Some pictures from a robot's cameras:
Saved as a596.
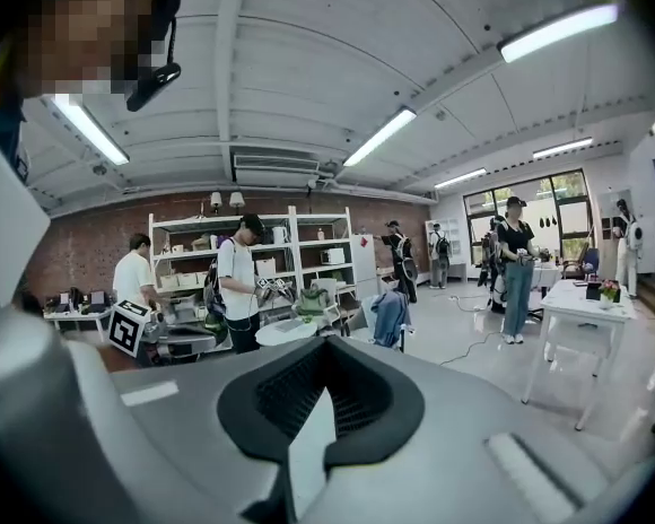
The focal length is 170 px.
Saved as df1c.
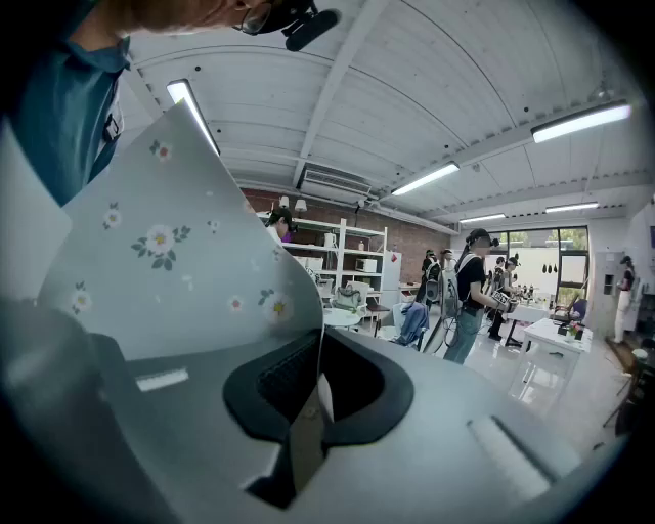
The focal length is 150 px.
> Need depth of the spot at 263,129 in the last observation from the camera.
roughly 164cm
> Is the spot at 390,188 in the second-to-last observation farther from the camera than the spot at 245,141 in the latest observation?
yes
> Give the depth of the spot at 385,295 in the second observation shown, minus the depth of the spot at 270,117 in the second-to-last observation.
160cm
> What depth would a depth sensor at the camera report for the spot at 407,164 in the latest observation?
roughly 214cm
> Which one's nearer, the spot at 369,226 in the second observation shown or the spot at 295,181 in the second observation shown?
the spot at 295,181 in the second observation shown
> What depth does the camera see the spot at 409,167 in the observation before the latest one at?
roughly 317cm
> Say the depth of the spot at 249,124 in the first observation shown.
roughly 162cm
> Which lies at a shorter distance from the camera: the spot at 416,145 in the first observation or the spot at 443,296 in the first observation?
the spot at 416,145 in the first observation
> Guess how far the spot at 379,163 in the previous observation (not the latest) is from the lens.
roughly 296cm
